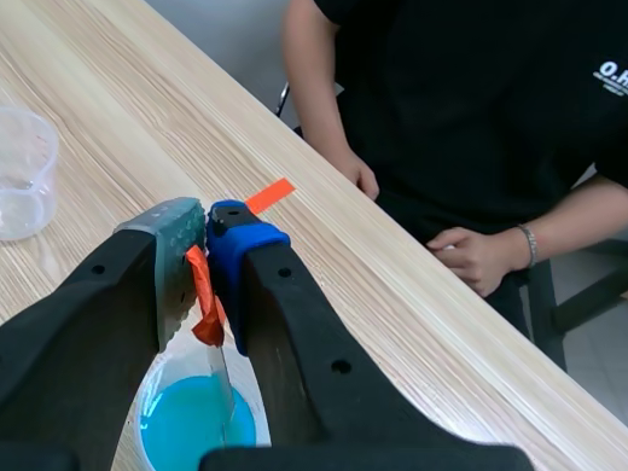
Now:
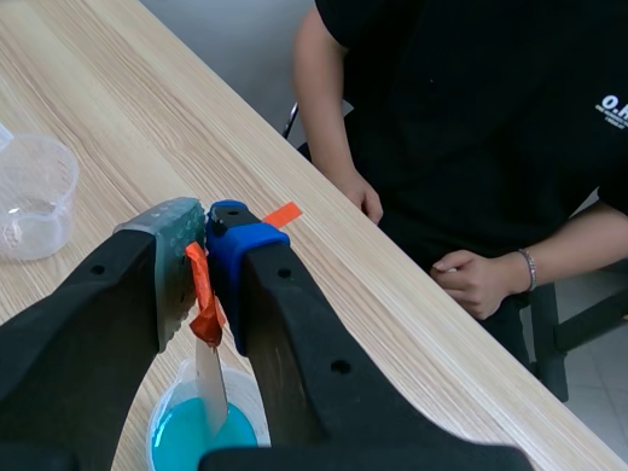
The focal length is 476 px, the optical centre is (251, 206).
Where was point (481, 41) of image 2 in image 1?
[474, 9]
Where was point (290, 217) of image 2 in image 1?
[283, 194]
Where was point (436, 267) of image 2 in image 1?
[430, 246]
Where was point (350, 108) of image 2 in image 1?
[342, 88]
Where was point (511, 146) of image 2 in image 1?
[507, 118]
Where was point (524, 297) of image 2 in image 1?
[524, 275]
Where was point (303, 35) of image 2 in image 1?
[292, 13]
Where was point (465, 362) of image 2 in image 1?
[468, 337]
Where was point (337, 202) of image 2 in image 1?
[331, 177]
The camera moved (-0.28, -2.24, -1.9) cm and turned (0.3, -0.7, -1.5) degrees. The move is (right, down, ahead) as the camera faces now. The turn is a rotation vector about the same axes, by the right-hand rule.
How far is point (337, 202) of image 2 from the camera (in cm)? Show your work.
Same point in image 1: (331, 177)
Lens distortion: small
Without the rotation = (331, 177) rotated by (-0.3, 0.7, 1.5) degrees = (338, 182)
Disparity in y = 182 − 202 = -20 px
Pixels from centre = 182 − 206 = -24 px
Depth = (focal length × move down − pixels from centre × move ahead) ÷ disparity = (476 × (-2.24) − (-24) × (-1.9)) ÷ (-20) = (-1066.24 − 45.6) ÷ (-20) = -1111.84 ÷ (-20) = 55.6 cm
